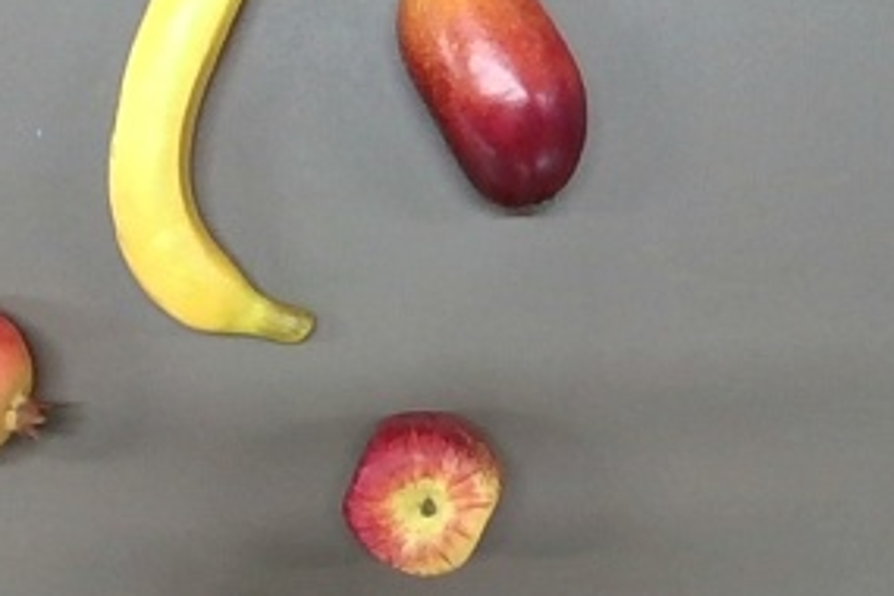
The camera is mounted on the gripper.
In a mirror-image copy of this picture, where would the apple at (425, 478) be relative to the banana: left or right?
left
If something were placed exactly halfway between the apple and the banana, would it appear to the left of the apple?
yes
